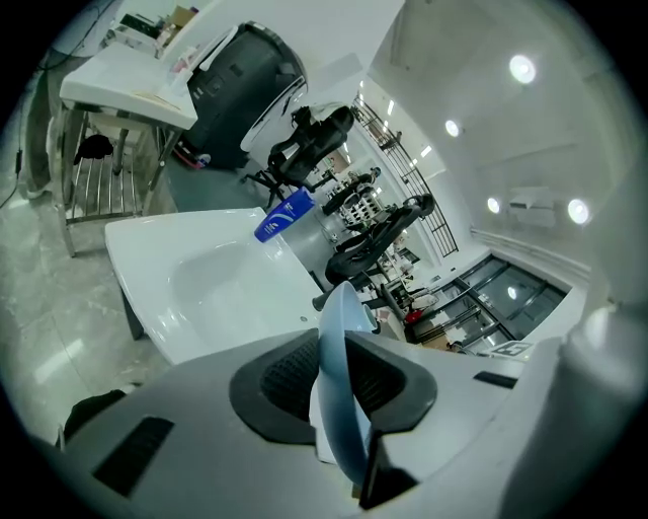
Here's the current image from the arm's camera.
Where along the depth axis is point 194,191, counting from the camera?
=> 0.79 meters
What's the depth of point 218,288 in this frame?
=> 0.24 meters
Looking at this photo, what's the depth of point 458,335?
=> 3.17 meters
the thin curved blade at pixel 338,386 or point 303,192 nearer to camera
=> the thin curved blade at pixel 338,386
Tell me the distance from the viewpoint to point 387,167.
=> 5.03 meters
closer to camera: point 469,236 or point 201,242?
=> point 201,242
